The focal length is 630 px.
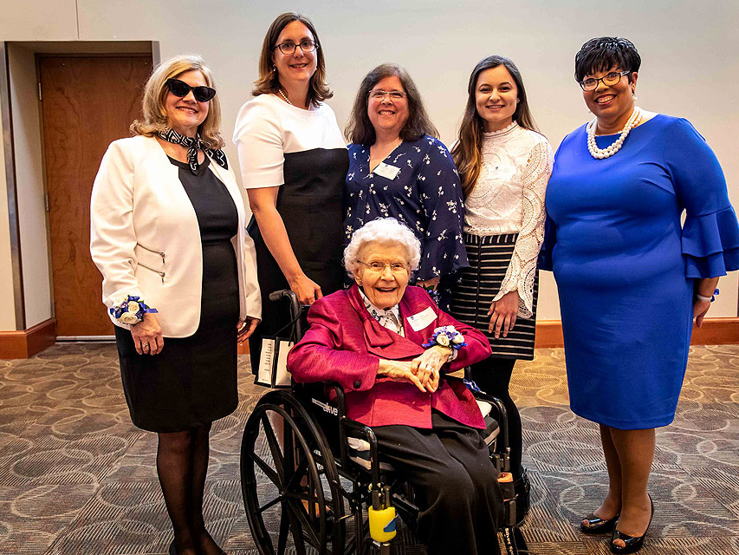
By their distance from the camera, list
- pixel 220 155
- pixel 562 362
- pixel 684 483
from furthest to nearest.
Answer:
1. pixel 562 362
2. pixel 684 483
3. pixel 220 155

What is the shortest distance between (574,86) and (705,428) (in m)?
2.64

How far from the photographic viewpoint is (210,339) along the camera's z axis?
2.00 m

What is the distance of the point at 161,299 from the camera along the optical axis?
1.88 metres

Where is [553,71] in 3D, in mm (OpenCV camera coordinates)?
(1366, -1530, 4656)

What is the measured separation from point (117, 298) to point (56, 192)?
12.8 feet

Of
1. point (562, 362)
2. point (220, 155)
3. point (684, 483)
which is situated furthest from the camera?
point (562, 362)

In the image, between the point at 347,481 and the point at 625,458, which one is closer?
the point at 625,458

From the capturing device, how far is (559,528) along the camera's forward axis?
230 centimetres

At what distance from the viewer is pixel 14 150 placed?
15.4ft

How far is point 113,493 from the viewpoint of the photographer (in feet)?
8.66

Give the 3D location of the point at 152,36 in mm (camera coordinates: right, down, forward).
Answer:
(-1566, -1740, 4602)

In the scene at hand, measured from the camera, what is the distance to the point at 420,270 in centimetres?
220

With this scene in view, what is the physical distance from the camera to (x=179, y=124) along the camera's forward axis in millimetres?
1986

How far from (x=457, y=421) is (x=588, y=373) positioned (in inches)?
24.0

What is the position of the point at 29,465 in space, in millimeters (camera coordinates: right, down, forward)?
(-1559, 860, 2927)

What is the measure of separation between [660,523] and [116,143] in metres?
2.30

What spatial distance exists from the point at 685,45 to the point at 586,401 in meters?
3.66

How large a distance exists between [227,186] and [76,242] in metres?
3.72

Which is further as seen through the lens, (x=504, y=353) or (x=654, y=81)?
(x=654, y=81)

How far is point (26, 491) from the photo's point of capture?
8.77 feet

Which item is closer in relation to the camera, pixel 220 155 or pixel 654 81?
pixel 220 155

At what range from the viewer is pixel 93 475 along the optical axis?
9.24ft
